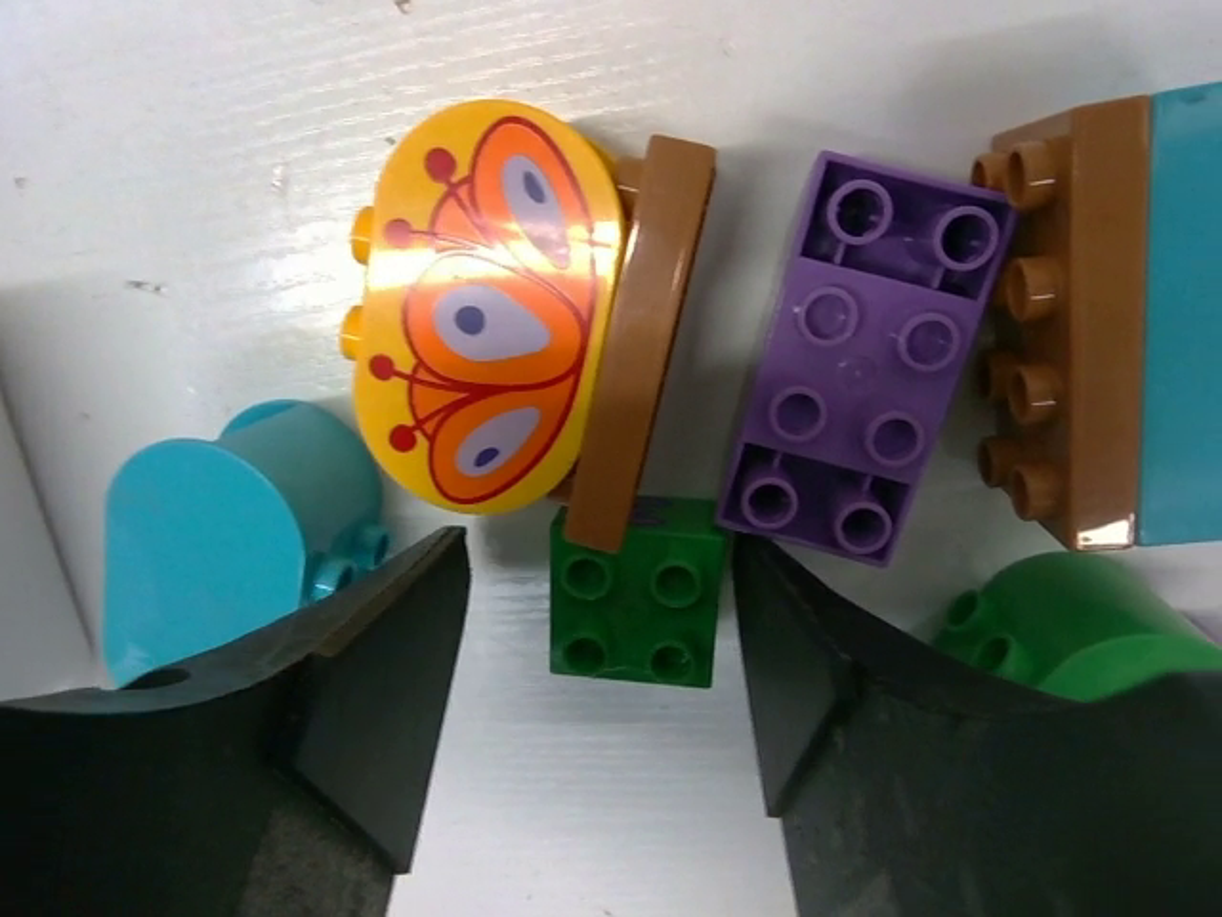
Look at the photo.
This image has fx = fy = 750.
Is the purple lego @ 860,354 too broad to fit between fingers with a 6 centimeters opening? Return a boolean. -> False
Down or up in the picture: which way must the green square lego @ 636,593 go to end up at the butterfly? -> Up.
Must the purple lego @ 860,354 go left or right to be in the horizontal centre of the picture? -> Left.
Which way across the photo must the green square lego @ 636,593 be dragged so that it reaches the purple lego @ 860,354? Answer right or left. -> Right.
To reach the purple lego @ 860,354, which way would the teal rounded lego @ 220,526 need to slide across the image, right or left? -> Right.
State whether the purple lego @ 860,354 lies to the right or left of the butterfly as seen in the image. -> Right.
